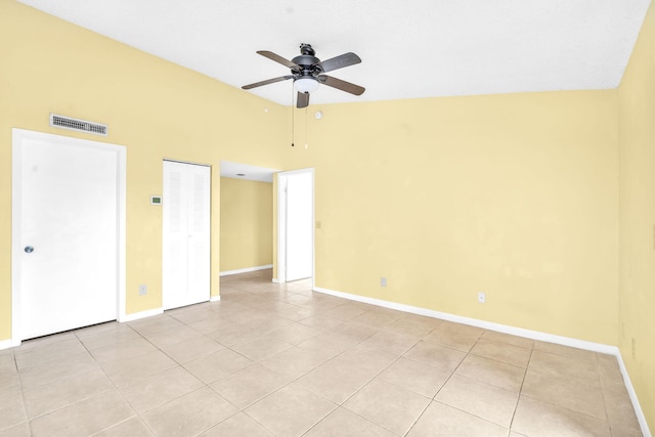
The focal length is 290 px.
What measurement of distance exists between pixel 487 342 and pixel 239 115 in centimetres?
473

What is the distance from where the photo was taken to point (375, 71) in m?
3.45

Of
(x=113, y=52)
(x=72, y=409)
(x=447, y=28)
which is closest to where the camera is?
(x=72, y=409)

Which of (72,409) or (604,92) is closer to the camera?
(72,409)

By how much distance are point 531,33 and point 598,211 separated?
1.92 metres

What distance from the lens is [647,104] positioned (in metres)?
1.91

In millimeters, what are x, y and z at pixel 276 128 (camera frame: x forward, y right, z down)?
(5484, -945, -1680)

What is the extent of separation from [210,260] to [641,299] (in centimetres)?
478

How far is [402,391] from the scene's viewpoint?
230 centimetres

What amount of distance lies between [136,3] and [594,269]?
5.22 meters

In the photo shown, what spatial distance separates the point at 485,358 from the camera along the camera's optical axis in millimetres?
2852

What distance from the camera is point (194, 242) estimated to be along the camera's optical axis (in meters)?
4.44

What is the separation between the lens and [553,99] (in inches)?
125

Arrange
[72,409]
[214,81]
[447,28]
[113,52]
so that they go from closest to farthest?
1. [72,409]
2. [447,28]
3. [113,52]
4. [214,81]

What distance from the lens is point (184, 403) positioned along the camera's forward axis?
2115 millimetres

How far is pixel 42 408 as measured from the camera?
204 centimetres

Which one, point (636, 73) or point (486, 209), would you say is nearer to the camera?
point (636, 73)

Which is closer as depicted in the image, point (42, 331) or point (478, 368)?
point (478, 368)

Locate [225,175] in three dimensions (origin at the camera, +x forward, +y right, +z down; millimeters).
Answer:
(6402, -2218, -936)

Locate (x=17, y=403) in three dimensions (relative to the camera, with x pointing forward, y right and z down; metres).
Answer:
(2.10, -2.21, 1.32)

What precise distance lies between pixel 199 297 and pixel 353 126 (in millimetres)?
3621

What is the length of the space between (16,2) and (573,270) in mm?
6271

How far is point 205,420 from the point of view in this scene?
1.95 m
